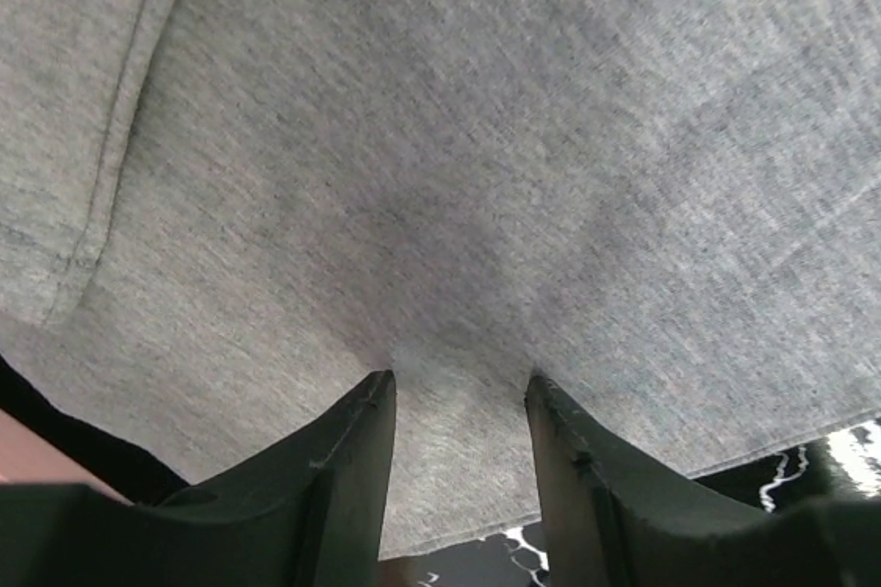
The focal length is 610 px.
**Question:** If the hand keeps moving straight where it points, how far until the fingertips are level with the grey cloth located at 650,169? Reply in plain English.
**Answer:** Looking down the gripper's axis, the fingertips are behind the grey cloth located at 650,169 by 0.4 in.

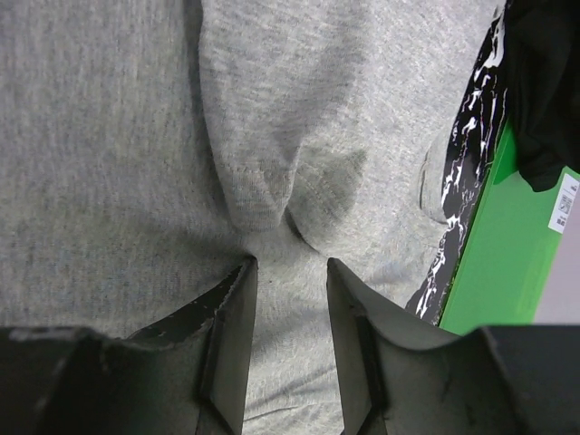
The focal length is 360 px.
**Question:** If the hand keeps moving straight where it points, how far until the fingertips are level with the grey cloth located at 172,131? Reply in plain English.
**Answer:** Looking down the gripper's axis, the fingertips are behind the grey cloth located at 172,131 by 0.7 in.

